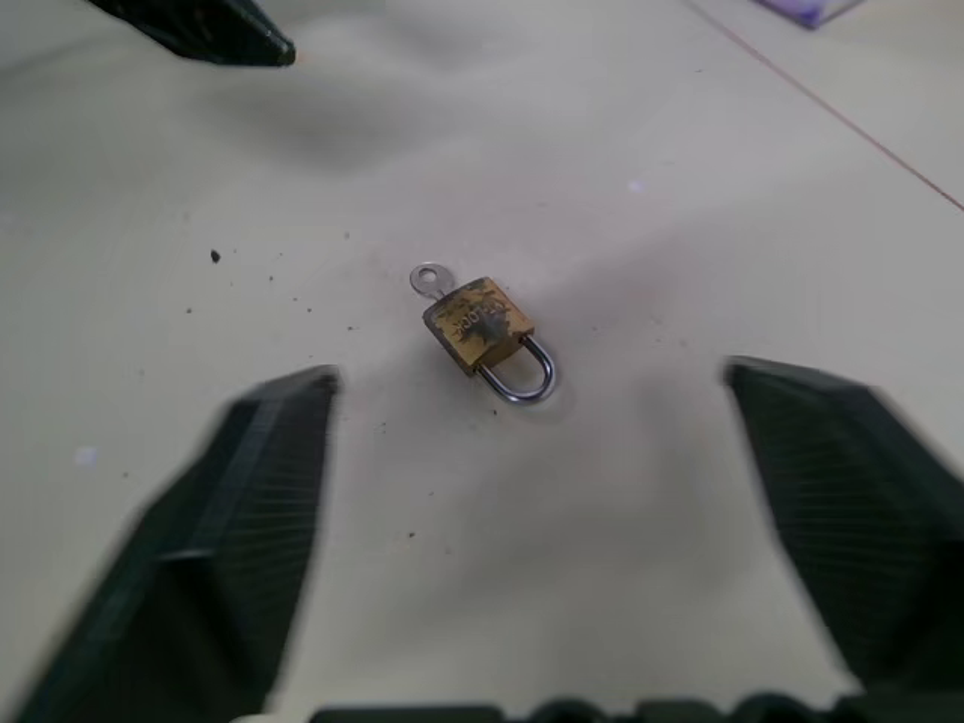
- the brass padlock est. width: 0.023 meters.
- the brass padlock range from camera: 0.164 meters.
